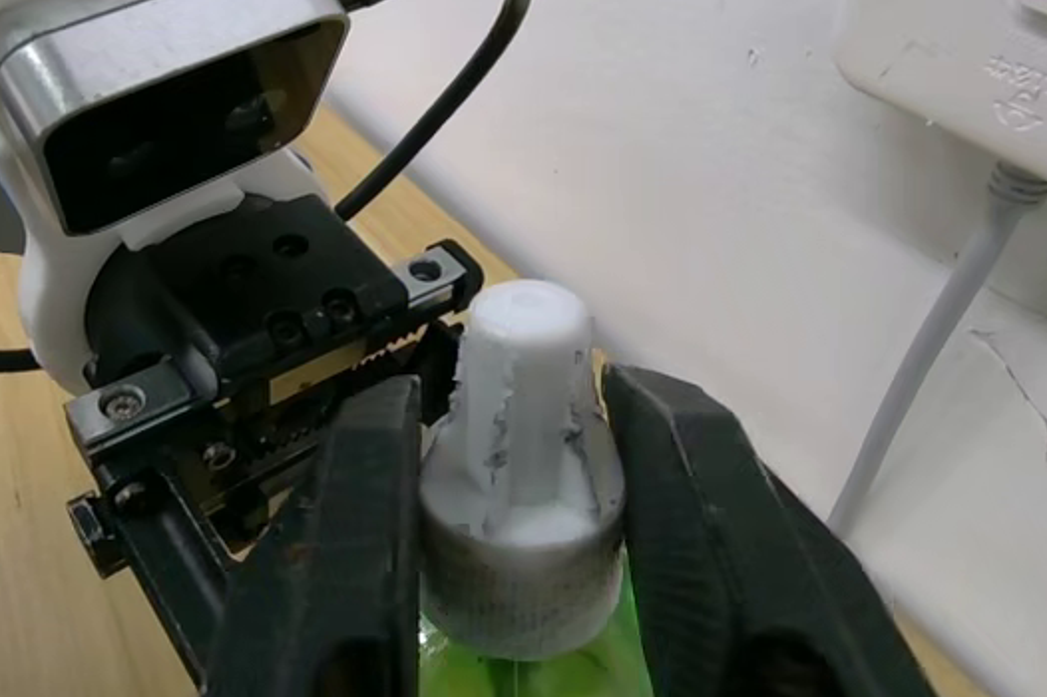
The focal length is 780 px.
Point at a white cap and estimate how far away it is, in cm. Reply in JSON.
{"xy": [520, 470], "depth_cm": 8.5}
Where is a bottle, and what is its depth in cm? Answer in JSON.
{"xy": [530, 524], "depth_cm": 8.5}
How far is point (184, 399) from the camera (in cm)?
12.2
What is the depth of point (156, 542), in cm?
11.4
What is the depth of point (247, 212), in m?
0.141
